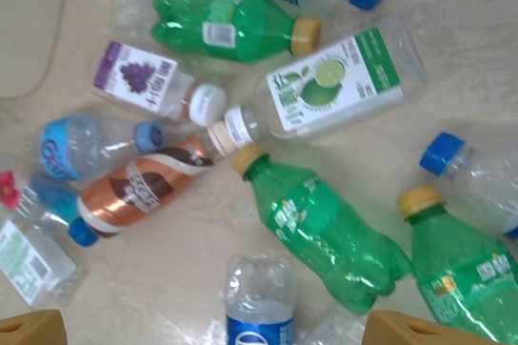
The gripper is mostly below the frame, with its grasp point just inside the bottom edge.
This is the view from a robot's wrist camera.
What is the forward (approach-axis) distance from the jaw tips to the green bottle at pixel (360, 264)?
15.1 cm

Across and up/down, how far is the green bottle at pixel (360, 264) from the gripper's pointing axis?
Right by 10.6 cm and down by 9.5 cm

